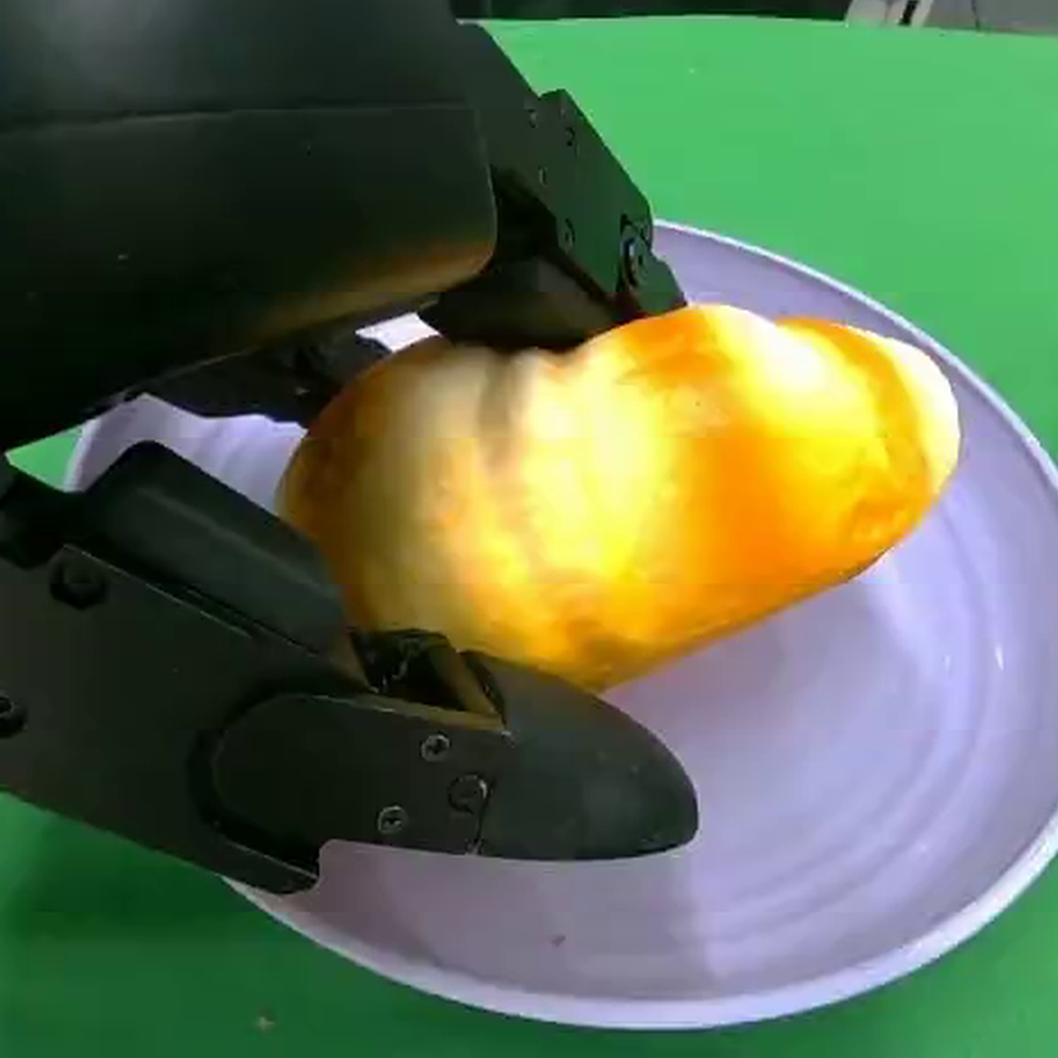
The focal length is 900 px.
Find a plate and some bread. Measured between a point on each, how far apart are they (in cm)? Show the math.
Plate: at (890, 749), depth ≈ 16.4 cm
Bread: at (584, 511), depth ≈ 12.0 cm
Gap across the image ≈ 7.4 cm
Depth gap = 16.4 - 12.0 = 4.4 cm
Straight-line distance = √(gap across the image² + depth gap²) = √(7.4² + 4.4²) = 8.6 cm
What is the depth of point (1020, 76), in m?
0.415
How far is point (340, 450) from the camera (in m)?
0.127
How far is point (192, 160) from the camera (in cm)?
6.4
